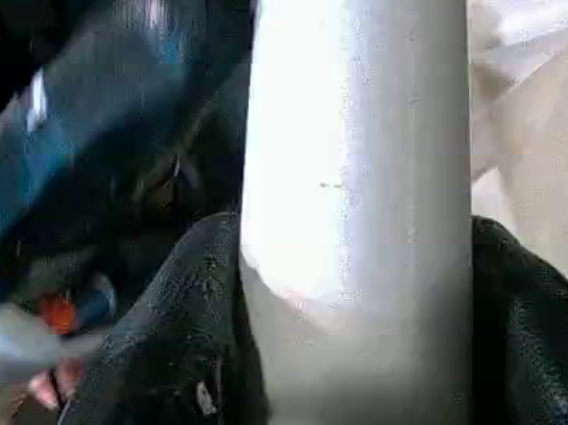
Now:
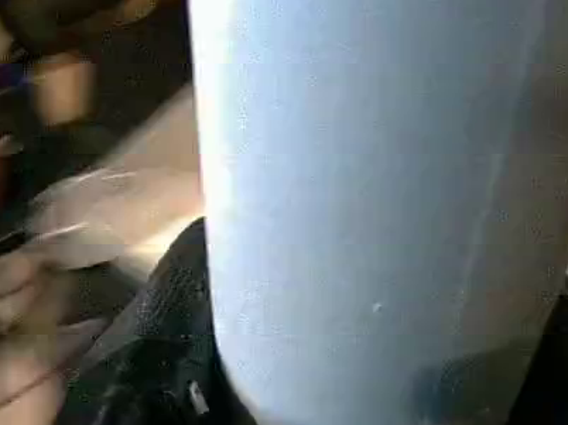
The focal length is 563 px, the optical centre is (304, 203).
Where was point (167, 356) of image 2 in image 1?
on the gripper
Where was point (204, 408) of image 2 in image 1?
on the gripper
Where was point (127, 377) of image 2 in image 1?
on the gripper
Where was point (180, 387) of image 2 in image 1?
on the gripper
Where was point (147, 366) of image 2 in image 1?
on the gripper
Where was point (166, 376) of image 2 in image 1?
on the gripper
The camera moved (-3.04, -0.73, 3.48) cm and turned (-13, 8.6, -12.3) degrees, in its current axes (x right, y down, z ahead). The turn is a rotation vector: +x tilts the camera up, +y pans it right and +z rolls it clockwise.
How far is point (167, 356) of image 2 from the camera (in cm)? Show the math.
Match in image 1: it moves with the camera, so can't triangulate
Estimated depth ≈ 6.4 cm
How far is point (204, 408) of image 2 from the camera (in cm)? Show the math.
Match in image 1: it moves with the camera, so can't triangulate
Estimated depth ≈ 6.5 cm
